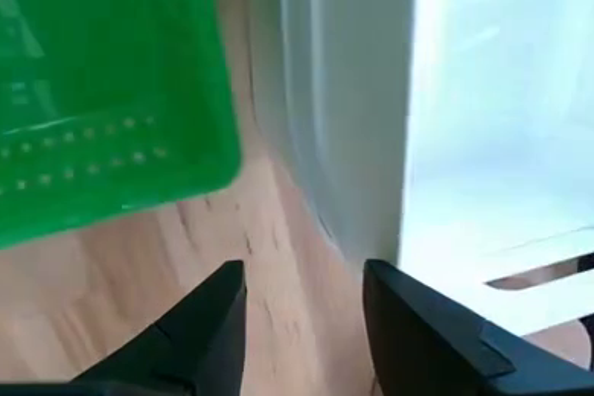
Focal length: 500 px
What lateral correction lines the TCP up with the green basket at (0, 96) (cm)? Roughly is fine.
left 10 centimetres
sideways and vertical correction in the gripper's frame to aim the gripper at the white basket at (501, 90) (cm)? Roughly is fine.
right 10 centimetres, up 2 centimetres
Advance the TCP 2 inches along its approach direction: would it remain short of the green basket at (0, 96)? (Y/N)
Y
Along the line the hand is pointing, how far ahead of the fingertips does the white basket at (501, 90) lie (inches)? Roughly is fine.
about 6 inches
